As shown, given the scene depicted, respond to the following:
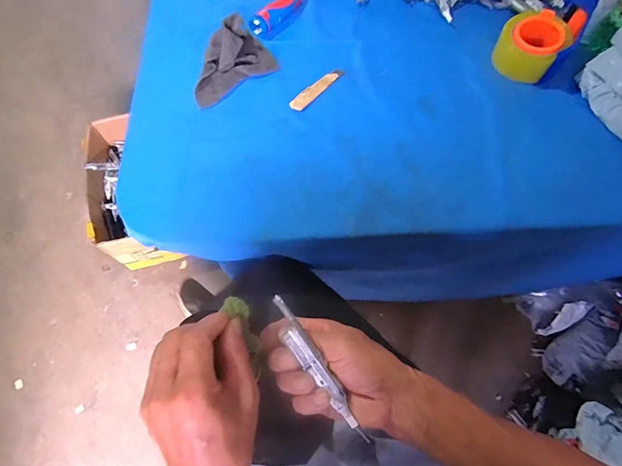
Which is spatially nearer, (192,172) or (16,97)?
(192,172)

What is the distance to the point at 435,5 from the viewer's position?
65.5cm

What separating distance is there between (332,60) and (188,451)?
591 millimetres

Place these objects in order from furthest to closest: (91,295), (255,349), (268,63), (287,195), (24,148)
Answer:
(24,148)
(91,295)
(268,63)
(287,195)
(255,349)

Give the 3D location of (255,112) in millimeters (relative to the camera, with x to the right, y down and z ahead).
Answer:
(-87, -187, 563)

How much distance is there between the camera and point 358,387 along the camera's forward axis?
30.3 cm

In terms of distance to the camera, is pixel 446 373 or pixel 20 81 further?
pixel 20 81

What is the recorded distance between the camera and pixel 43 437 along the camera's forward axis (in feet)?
3.013

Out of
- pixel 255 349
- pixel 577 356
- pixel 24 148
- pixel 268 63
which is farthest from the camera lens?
pixel 24 148

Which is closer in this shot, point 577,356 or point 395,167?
point 395,167

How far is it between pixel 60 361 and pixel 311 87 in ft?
3.431

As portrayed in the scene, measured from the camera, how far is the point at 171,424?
0.778 ft

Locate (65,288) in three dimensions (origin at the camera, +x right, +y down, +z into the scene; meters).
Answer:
(-0.752, 0.172, 1.087)

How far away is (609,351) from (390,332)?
0.547 metres

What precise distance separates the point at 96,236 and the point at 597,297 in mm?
1386

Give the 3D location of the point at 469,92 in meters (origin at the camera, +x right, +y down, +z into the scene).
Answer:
(0.249, -0.220, 0.563)

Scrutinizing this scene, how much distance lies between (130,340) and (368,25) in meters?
1.005

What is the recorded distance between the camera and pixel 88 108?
136.3 centimetres

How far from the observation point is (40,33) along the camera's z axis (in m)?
1.424

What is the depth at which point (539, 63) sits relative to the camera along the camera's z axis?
21.64 inches

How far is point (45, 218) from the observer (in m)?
1.216

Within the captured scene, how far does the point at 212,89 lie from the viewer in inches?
22.69

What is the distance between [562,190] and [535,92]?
0.574 ft
